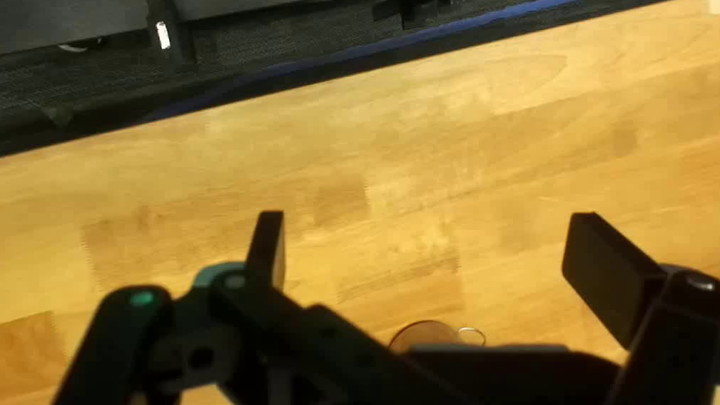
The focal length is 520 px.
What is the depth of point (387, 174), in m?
0.513
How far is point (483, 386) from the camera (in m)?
0.087
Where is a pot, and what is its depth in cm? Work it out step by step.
Pixel: (427, 332)
Endpoints: (392, 338), (479, 330)
Size in pixels = √((479 − 392)² + (338 − 330)²) = 87 px
True size ≈ 9.6 cm
Depth = focal length × true size ÷ size in pixels = 520 × 9.6 ÷ 87 = 57.4 cm
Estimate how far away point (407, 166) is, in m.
0.514
